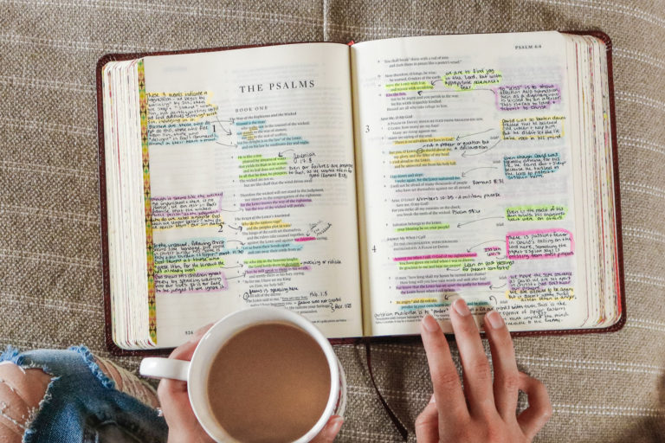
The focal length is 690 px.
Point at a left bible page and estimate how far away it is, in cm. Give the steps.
Position in the image: (252, 186)
Opposite edges: (249, 48), (255, 305)
Size in pixels = √((255 − 249)² + (305 − 48)²) = 257 px
True size ≈ 15.9 cm
Distance = focal length × true size / size in pixels = 690 × 15.9 / 257 = 42.7 cm
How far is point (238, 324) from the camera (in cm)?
36.8
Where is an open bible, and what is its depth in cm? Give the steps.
Position in the image: (361, 183)
Opposite edges: (101, 192), (616, 179)
Size in pixels = √((616 − 101)² + (192 − 179)²) = 515 px
True size ≈ 31.8 cm
Distance = focal length × true size / size in pixels = 690 × 31.8 / 515 = 42.6 cm
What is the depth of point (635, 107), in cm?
44.7
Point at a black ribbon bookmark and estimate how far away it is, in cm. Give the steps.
Position in the image: (383, 401)
Opposite edges: (364, 341), (404, 440)
Size in pixels = √((404 − 364)² + (440 − 341)²) = 107 px
True size ≈ 6.9 cm
Distance = focal length × true size / size in pixels = 690 × 6.9 / 107 = 44.5 cm
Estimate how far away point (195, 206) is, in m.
0.428
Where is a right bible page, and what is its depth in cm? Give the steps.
Position in the image: (468, 180)
Opposite edges: (450, 37), (479, 320)
Size in pixels = √((479 − 450)² + (320 − 37)²) = 284 px
True size ≈ 17.5 cm
Distance = focal length × true size / size in pixels = 690 × 17.5 / 284 = 42.5 cm
